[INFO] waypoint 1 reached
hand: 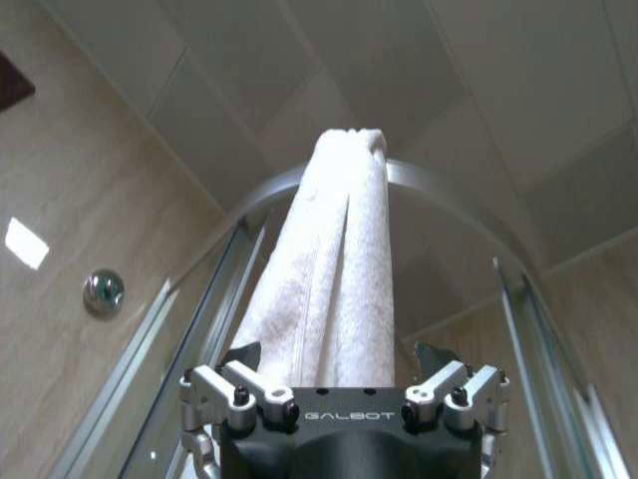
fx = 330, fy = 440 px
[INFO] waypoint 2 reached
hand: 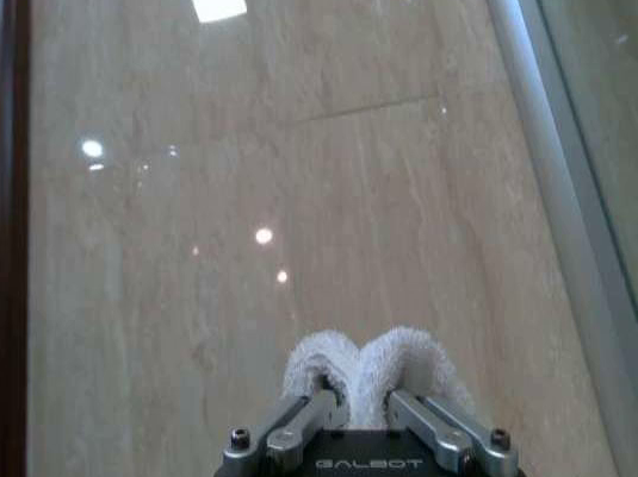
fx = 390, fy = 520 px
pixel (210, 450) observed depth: 36 cm
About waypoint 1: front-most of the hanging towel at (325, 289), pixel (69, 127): The hanging towel at (325, 289)
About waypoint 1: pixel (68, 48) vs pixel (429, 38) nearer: Pixel (429, 38)
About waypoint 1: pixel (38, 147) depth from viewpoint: 88 cm
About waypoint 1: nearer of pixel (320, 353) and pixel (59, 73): Pixel (320, 353)
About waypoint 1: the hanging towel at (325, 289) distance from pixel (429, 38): 71 cm
